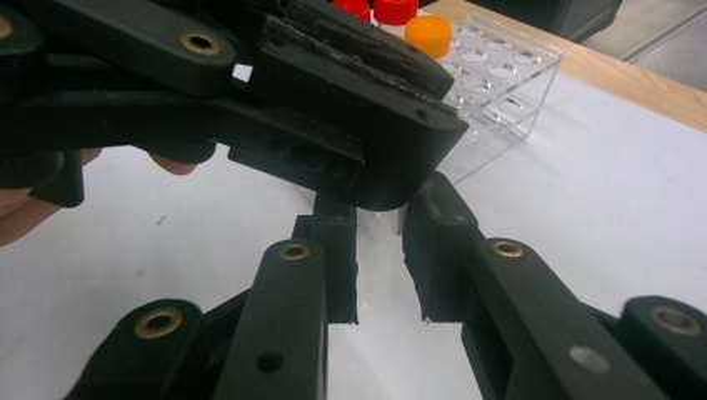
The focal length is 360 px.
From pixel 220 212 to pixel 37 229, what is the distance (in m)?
0.125

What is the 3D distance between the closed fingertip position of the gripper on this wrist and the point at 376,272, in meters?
0.112

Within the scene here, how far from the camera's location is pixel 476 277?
8.4 cm

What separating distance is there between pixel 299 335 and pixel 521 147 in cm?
26.7

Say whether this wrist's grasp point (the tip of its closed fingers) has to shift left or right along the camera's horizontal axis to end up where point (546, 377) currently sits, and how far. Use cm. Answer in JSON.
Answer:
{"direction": "right", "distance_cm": 2.1}

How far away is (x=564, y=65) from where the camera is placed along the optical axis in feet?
1.277

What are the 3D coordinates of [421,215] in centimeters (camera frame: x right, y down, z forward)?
(1.8, 0.4, 9.7)

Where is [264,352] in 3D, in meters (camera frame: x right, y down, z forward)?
(-0.015, 0.026, 0.061)

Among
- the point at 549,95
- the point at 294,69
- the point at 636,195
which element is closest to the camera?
the point at 294,69

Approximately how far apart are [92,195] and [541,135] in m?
0.347

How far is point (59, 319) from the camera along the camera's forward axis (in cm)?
20.7

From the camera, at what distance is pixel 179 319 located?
0.071 meters

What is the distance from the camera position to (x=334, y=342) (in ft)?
0.633

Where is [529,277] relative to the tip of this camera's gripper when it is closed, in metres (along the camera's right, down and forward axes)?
(0.028, 0.010, -0.036)

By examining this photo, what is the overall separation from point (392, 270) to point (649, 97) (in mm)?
326

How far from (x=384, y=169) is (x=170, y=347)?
0.050m

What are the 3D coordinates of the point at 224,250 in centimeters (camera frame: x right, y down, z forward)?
(-8.3, 3.3, 23.2)

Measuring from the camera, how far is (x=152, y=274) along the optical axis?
224mm

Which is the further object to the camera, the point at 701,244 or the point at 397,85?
the point at 701,244

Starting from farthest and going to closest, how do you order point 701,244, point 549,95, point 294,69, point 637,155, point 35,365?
1. point 549,95
2. point 637,155
3. point 701,244
4. point 35,365
5. point 294,69

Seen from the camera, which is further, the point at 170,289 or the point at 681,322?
the point at 170,289

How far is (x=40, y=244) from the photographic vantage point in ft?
0.786

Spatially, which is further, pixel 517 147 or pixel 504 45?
pixel 517 147

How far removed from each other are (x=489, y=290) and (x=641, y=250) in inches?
8.08

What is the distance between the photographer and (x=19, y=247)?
0.782 ft

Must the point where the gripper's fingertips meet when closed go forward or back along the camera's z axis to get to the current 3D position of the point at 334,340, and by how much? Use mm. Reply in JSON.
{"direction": "forward", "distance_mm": 81}

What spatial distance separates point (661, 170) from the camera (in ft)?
0.855
